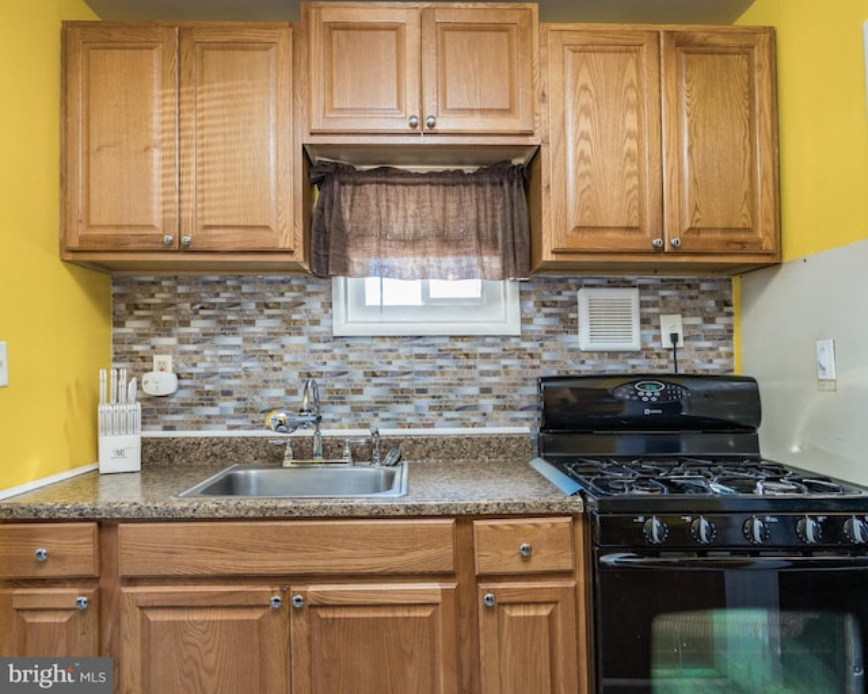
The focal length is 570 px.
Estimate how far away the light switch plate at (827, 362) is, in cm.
165.2
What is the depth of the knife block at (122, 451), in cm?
183.5
